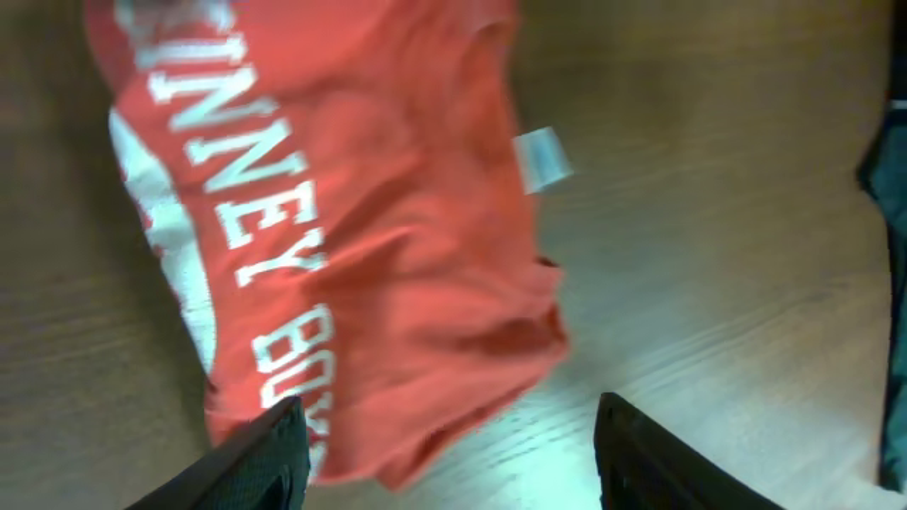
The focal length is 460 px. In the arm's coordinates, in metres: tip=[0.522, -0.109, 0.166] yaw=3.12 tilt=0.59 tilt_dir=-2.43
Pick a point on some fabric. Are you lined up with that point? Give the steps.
Fabric: at (313, 129)
Going straight down, the gripper lands at: (320, 303)
Error right in the picture ≈ -0.004 m
Error up in the picture ≈ 0.082 m
Picture right, in the arm's axes = (cos(yaw), sin(yaw)) = (cos(3.12), sin(3.12)) = (-1.000, 0.022)
Picture up, in the arm's axes = (-sin(yaw), cos(yaw)) = (-0.022, -1.000)
Move = error right × picture right + error up × picture up = -0.004 × (-1.000, 0.022) + 0.082 × (-0.022, -1.000) = (0.002, -0.082) m
Goal = tip + move = (0.522, -0.109) + (0.002, -0.082) = (0.524, -0.191) m
Distance to move = √(0.002² + (-0.082)²) = 0.082 m
Lined up (within 0.02 m)? 0.082 ≥ 0.02, so no
